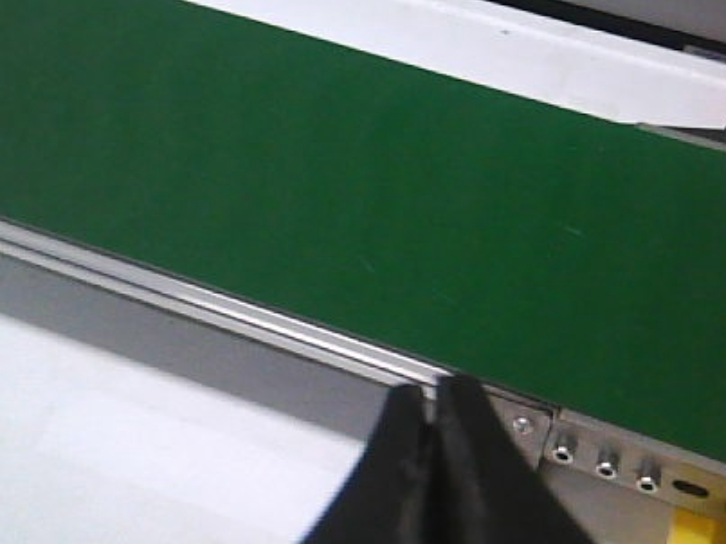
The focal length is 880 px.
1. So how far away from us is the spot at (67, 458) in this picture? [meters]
0.361 meters
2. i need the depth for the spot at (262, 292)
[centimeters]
32.3 centimeters
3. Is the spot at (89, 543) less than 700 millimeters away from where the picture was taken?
yes
